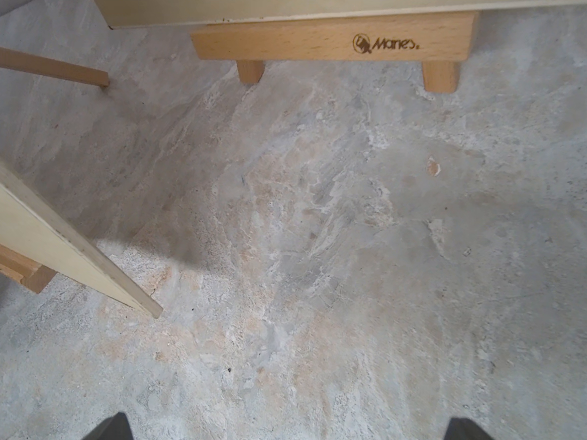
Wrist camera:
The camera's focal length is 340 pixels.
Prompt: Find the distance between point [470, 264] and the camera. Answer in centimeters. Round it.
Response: 20 cm.

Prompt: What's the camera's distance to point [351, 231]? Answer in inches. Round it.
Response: 9 in.

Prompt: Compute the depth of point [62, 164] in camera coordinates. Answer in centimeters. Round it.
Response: 40 cm.

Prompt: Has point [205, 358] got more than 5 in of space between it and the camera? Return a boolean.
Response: True

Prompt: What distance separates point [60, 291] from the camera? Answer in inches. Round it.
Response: 13 in.

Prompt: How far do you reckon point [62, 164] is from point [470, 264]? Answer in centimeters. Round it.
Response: 44 cm.

